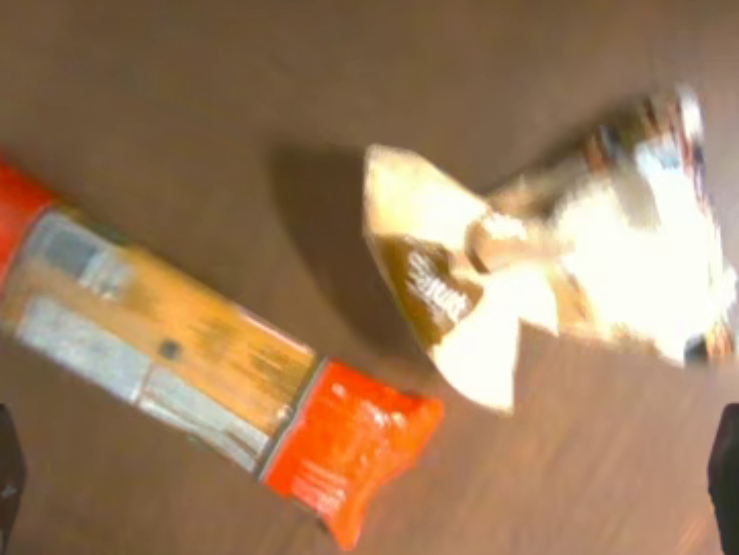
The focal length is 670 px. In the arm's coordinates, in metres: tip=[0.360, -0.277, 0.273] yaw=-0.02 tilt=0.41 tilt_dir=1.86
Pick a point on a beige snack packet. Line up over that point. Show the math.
Beige snack packet: pixel (580, 257)
Going straight down, the gripper lands at: (435, 252)
Offset right in the picture ≈ 0.071 m
Offset up in the picture ≈ -0.005 m
Picture right, in the arm's axes = (cos(yaw), sin(yaw)) = (cos(-0.02), sin(-0.02)) = (1.000, -0.020)
Picture up, in the arm's axes = (-sin(yaw), cos(yaw)) = (0.020, 1.000)
Move = offset right × picture right + offset up × picture up = 0.071 × (1.000, -0.020) + (-0.005) × (0.020, 1.000) = (0.071, -0.006) m
Goal = tip + move = (0.360, -0.277) + (0.071, -0.006) = (0.431, -0.283) m
Distance to move = √(0.071² + (-0.006)²) = 0.071 m
Lined up before the move (within 0.02 m)? 0.071 ≥ 0.02, so no
